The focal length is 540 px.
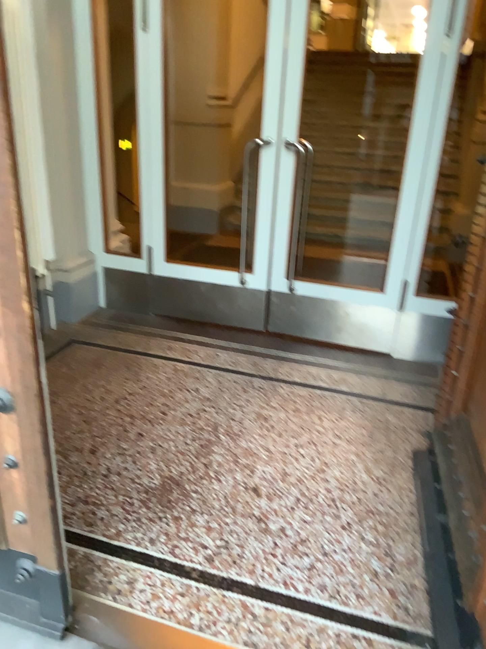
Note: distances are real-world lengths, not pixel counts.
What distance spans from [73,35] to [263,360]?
230 centimetres

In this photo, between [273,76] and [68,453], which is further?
[273,76]

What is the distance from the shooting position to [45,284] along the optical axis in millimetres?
3475

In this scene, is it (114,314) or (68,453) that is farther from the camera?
(114,314)

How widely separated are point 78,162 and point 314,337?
1.94 m

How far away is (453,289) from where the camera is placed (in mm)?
3162

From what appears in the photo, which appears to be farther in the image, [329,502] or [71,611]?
[329,502]

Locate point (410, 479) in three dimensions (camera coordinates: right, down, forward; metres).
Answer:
(0.72, 0.69, 2.30)

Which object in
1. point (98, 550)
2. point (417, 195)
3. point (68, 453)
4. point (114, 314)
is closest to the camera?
point (98, 550)

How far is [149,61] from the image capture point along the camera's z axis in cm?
324

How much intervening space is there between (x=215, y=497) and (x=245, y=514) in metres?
0.16

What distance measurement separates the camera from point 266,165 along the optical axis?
3279 millimetres

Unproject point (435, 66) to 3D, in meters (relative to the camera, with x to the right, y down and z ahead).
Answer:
(1.01, -1.32, 2.82)

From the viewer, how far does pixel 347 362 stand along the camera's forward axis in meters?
3.33

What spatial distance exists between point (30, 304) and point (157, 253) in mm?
2505

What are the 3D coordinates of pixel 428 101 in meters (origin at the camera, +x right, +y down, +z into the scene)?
(1.00, -1.16, 2.88)

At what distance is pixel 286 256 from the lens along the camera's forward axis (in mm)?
3484

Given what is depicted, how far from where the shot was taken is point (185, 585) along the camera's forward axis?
1.78 meters

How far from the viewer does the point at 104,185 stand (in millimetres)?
3682

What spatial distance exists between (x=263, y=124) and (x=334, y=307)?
1210mm

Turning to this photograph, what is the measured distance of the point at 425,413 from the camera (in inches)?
111

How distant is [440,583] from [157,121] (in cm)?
289

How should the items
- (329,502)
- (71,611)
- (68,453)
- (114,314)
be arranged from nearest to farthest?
(71,611), (329,502), (68,453), (114,314)
